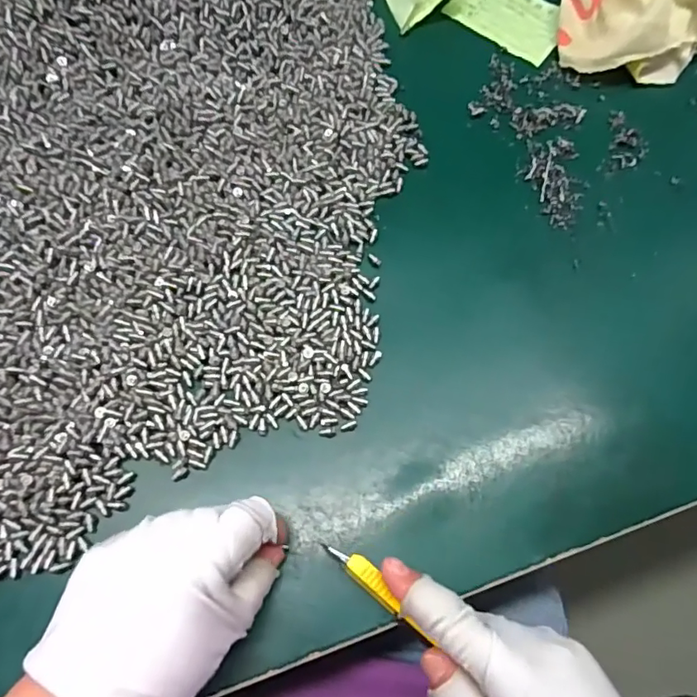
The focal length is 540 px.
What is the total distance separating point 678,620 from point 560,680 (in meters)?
0.923

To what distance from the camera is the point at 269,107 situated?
402 mm

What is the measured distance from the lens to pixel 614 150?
39.3 centimetres

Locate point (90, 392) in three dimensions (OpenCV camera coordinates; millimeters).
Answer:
(-148, 26, 318)

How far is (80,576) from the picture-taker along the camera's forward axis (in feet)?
0.811

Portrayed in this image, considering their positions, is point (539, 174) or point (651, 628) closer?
point (539, 174)

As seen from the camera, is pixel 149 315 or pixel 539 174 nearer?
pixel 149 315

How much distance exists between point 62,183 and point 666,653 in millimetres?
1156

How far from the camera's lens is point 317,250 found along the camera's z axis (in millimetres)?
361

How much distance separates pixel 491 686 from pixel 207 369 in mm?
225

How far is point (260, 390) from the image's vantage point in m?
0.324

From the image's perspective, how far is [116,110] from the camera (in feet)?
1.324

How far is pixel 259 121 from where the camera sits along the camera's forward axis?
1.301ft

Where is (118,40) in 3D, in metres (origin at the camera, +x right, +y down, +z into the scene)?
(-0.169, -0.226, 0.421)

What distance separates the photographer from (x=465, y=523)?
296 mm

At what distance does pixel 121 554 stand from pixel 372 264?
0.222 m

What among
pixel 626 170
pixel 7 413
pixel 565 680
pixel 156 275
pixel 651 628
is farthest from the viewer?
pixel 651 628

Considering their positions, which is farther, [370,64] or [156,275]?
[370,64]

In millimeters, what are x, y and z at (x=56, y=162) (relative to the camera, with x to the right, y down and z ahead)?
(-196, -124, 380)

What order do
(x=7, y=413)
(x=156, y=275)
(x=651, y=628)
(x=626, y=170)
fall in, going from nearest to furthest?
1. (x=7, y=413)
2. (x=156, y=275)
3. (x=626, y=170)
4. (x=651, y=628)

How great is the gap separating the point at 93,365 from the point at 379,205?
210 millimetres

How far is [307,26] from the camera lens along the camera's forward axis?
42.6cm

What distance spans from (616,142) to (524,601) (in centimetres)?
35.6
